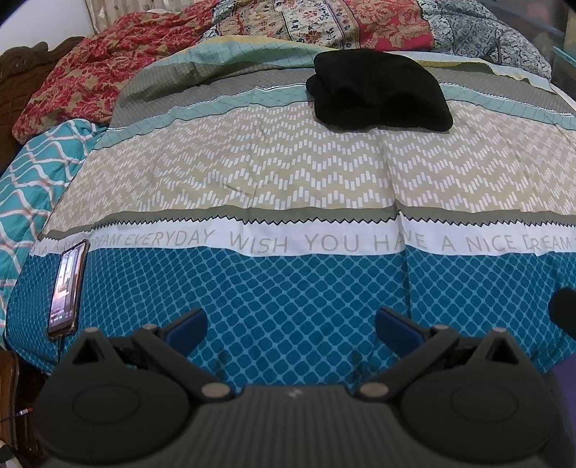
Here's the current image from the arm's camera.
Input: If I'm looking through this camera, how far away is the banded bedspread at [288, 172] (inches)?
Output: Looks like 12.8 inches.
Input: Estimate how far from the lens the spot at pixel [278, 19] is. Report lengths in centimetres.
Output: Around 51.0 centimetres.
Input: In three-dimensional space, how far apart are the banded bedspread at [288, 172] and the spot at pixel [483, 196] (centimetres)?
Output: They're about 24.6 centimetres apart.
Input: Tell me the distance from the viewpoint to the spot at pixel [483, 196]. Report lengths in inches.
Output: Roughly 10.2 inches.
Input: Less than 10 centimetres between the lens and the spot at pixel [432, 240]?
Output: No
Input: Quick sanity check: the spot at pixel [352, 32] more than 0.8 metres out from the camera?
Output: No
